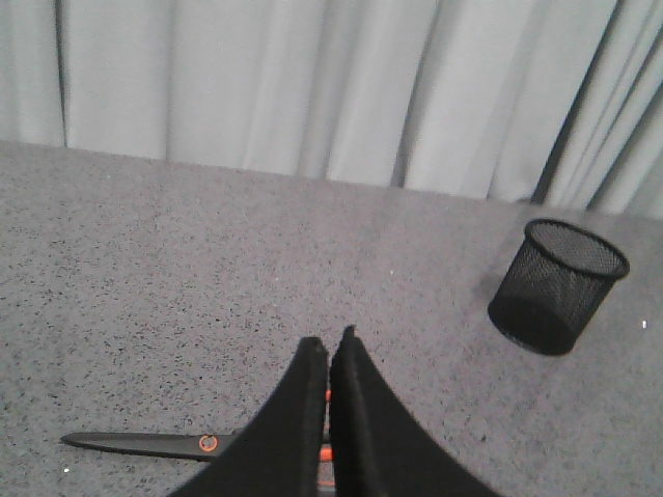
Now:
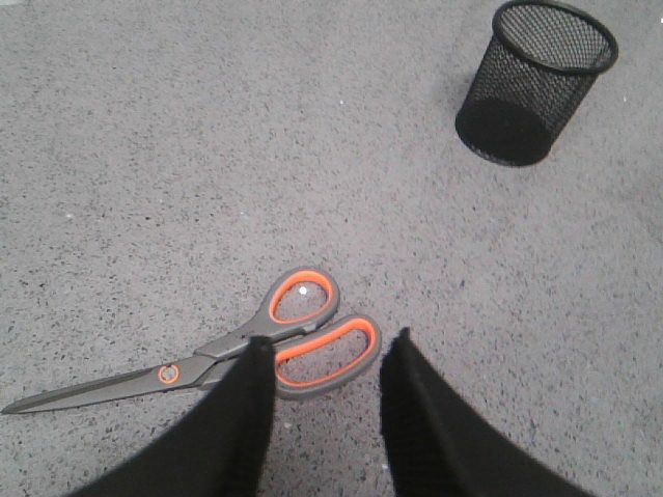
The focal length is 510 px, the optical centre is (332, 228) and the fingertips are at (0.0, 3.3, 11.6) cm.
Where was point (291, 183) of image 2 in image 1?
[340, 320]
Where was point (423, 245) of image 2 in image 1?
[450, 397]
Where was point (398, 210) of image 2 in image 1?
[431, 363]
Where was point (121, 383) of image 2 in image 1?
[166, 441]
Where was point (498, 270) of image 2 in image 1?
[518, 435]
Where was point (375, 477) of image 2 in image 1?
out of view
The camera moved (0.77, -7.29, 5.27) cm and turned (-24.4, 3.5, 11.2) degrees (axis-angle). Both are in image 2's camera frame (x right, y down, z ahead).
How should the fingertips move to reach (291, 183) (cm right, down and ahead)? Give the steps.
Match in image 1: (340, 320)
Lens distortion: small
With the camera's turn undone = (340, 320) rotated by (24.4, -3.5, -11.2) degrees = (305, 100)
Shift in y = 100 - 183 = -83 px
Pixels from centre = 100 - 228 = -128 px
Depth = (focal length * move down - pixels from centre * move ahead) / shift = (510 * (-7.29) - (-128) * 5.27) / (-83) = (-3717.9 - (-674.56)) / (-83) = -3043.34 / (-83) = 36.7 cm
Right of the camera = (x - centre x) * depth / focal length = (291 - 332) * 36.7 / 510 = -3.0 cm
Down from the camera = (y - centre y) * depth / focal length = (183 - 228) * 36.7 / 510 = -3.2 cm
From the fingertips = (right, down, depth) - fingertips = (-3.0, -3.2, 36.7) - (0.0, 3.3, 11.6) = (-3.0, -6.5, 25.1) cm
Would the fingertips close on that exact spot? no
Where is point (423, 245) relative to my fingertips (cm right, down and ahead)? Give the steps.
Match in image 1: (450, 397)
Lens distortion: small
With the camera's turn undone = (450, 397) rotated by (24.4, -3.5, -11.2) degrees = (422, 153)
Shift in y = 153 - 245 = -92 px
Pixels from centre = 153 - 228 = -75 px
Depth = (focal length * move down - pixels from centre * move ahead) / shift = (510 * (-7.29) - (-75) * 5.27) / (-92) = (-3717.9 - (-395.25)) / (-92) = -3322.65 / (-92) = 36.1 cm
Right of the camera = (x - centre x) * depth / focal length = (423 - 332) * 36.1 / 510 = 6.4 cm
Down from the camera = (y - centre y) * depth / focal length = (245 - 228) * 36.1 / 510 = 1.2 cm
From the fingertips = (right, down, depth) - fingertips = (6.4, 1.2, 36.1) - (0.0, 3.3, 11.6) = (6.4, -2.1, 24.5) cm
Would the fingertips close on that exact spot? no
